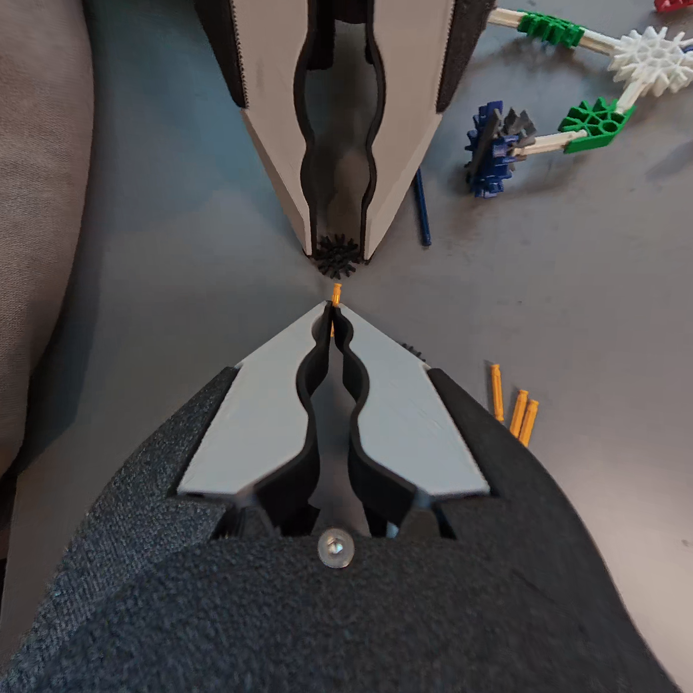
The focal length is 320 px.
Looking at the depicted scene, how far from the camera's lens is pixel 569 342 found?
0.16 m

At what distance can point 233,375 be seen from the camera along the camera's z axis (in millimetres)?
93

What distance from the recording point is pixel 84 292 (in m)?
0.16

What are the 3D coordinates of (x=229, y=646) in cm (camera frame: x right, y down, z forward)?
(-1.5, 3.9, 4.2)

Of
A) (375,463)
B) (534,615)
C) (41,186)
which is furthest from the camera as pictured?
(41,186)

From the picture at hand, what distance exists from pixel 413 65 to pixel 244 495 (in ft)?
0.44

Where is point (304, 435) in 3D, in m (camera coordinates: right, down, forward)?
(-0.010, 0.021, 0.076)

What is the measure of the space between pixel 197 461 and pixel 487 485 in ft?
0.20

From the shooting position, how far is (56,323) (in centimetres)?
16.3

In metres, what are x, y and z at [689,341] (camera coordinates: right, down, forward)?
(0.160, -0.002, 0.156)

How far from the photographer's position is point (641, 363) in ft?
0.51

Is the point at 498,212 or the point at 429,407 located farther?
the point at 498,212

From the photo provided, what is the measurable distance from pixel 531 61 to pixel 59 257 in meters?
0.26

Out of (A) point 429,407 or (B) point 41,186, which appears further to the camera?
(B) point 41,186

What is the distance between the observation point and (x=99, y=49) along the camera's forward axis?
180 millimetres

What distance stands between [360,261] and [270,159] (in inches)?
2.40

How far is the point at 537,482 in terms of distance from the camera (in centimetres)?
6.8

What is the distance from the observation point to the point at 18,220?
0.13 metres

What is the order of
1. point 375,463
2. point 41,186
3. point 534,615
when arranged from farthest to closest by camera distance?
point 41,186 → point 375,463 → point 534,615

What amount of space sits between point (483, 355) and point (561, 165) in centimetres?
10.7

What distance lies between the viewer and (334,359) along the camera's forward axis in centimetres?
15.9

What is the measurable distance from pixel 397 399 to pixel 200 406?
52 mm
